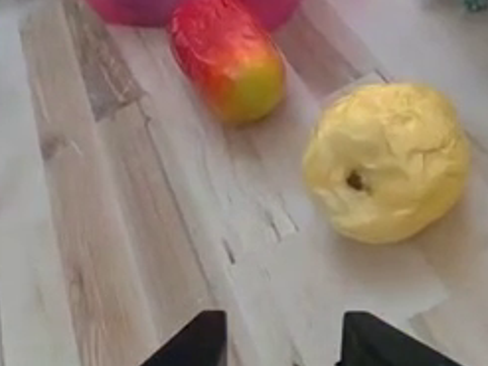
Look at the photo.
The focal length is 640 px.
<question>open gripper how much for the yellow fruit located at (388, 149)? Measure in inches. Reply in plain English.</question>
<answer>Roughly 2.7 inches.</answer>
<question>the depth at the yellow fruit located at (388, 149)? Measure in inches. Reply in plain English.</question>
<answer>I'd say 10.3 inches.</answer>
